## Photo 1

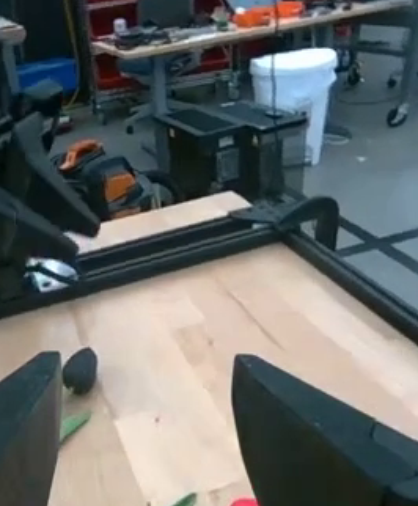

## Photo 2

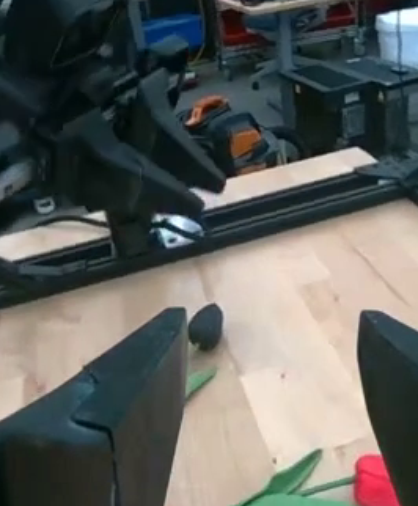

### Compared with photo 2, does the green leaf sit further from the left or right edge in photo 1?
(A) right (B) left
(A) right

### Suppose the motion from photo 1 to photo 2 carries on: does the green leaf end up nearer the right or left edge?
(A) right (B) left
(A) right

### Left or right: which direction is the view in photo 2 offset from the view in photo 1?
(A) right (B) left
(B) left

